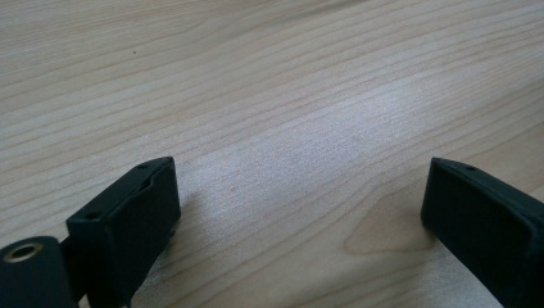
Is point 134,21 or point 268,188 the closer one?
point 268,188

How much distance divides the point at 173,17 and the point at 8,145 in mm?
97

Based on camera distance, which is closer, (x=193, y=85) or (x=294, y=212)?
(x=294, y=212)

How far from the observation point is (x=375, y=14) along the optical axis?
15.0 centimetres

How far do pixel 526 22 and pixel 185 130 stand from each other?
0.603 feet

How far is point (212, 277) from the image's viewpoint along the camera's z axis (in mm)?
92

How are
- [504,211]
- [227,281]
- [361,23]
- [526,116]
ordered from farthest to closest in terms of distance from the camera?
[361,23] > [526,116] > [227,281] > [504,211]

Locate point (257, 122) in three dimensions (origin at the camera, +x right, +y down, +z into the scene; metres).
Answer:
(-0.006, -0.014, 0.119)

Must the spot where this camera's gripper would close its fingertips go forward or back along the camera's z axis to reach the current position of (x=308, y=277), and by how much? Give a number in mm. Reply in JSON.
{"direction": "back", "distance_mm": 22}

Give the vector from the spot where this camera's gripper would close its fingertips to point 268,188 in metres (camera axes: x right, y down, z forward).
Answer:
(-0.011, 0.005, -0.007)

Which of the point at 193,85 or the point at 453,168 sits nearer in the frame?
the point at 453,168

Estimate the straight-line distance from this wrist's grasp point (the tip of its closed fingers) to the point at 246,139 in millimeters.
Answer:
24

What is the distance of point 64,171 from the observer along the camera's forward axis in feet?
0.359

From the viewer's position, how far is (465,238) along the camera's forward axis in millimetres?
73

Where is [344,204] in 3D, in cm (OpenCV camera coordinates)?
(2.7, 1.9, 10.3)

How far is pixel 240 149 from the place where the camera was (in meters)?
0.113

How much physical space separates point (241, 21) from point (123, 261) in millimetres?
129

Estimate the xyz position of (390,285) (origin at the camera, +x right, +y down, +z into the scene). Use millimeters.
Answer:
(39, 43, 91)

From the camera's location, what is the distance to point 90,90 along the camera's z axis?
0.418 ft

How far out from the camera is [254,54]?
13.7 cm

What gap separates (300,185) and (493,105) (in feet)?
0.312

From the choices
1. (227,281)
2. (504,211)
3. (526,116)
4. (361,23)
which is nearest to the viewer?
(504,211)

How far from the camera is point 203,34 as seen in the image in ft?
0.472

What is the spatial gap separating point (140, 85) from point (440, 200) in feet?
0.422

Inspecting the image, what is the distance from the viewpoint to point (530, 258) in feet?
0.186

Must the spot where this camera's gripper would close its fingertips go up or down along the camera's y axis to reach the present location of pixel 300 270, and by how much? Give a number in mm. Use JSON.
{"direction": "down", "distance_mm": 31}

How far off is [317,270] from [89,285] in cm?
6.5
